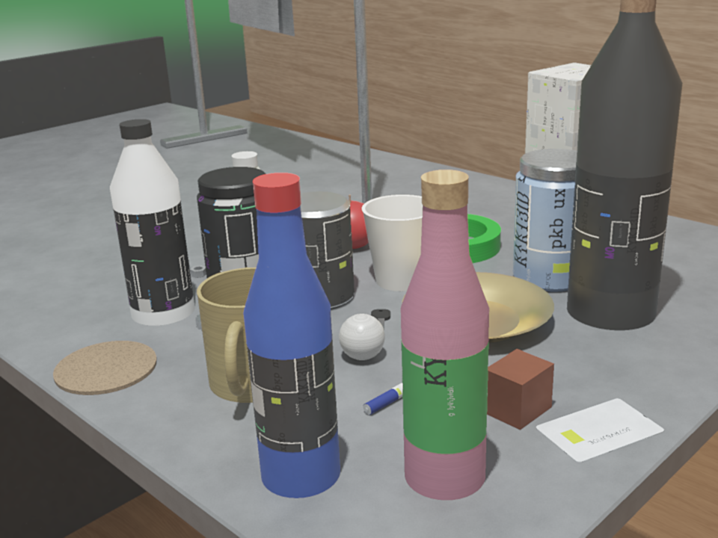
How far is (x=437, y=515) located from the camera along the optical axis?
1.919 ft

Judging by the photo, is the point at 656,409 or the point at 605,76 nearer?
the point at 656,409

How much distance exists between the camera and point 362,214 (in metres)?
1.010

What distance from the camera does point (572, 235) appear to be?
0.827 metres

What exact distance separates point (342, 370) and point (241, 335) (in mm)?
115

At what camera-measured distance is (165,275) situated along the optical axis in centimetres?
85.2

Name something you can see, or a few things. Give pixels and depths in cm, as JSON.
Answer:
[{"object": "battery", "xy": [383, 400], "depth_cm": 70.7}, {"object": "bottle", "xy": [150, 230], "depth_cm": 82.9}]

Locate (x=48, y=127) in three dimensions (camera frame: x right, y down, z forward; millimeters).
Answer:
(-622, -284, 1687)

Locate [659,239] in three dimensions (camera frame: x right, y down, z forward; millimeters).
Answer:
(283, -28, 793)

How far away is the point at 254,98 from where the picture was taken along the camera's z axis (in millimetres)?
5860

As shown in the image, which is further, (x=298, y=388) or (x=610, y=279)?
(x=610, y=279)

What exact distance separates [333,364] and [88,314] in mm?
411

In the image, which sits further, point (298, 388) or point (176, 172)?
point (176, 172)

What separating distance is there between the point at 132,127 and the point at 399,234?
0.946 ft

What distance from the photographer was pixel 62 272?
3.310ft

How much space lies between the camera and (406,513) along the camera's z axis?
0.588 m

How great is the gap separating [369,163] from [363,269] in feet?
0.573

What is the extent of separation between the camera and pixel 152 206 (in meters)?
0.821
